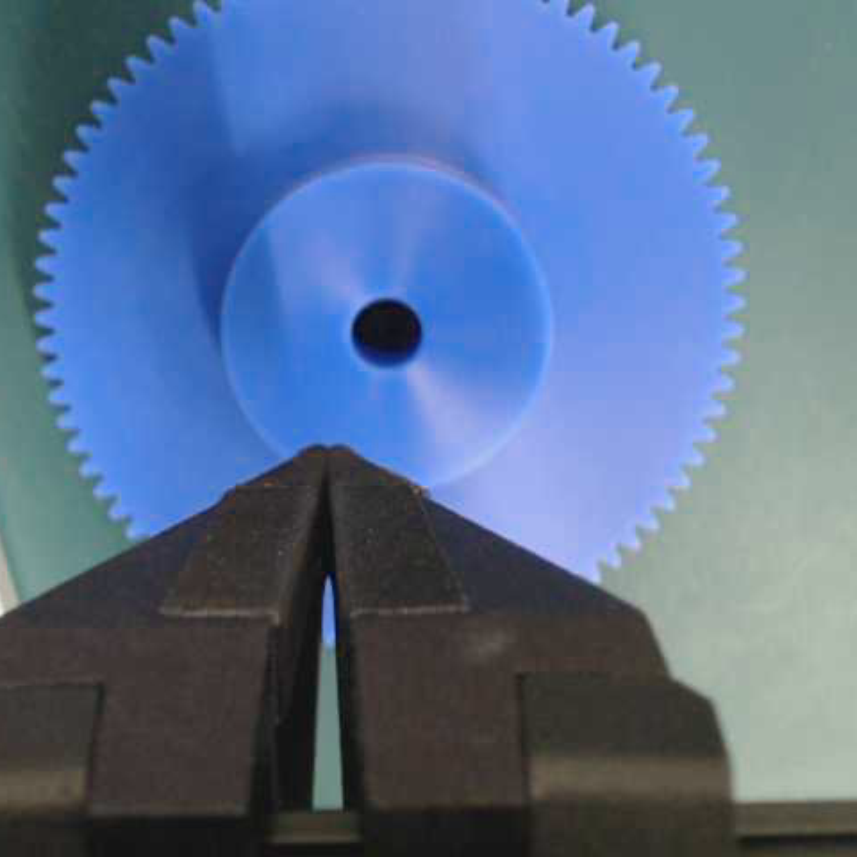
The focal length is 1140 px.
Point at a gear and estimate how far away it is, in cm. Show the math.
Location: (397, 286)
Edges: (43, 242), (742, 304)
Size in the image = √((742 - 43)² + (304 - 242)²) = 702 px
Real size ≈ 12.8 cm
Distance = focal length × real size / size in the image = 1140 × 12.8 / 702 = 20.8 cm
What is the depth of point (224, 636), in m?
0.095
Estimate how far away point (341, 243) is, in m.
0.198
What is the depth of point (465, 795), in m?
0.080
